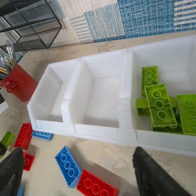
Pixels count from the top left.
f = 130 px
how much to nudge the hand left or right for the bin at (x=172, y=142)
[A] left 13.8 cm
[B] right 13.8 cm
[B]
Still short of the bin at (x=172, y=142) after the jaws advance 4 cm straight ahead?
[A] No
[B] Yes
[B]
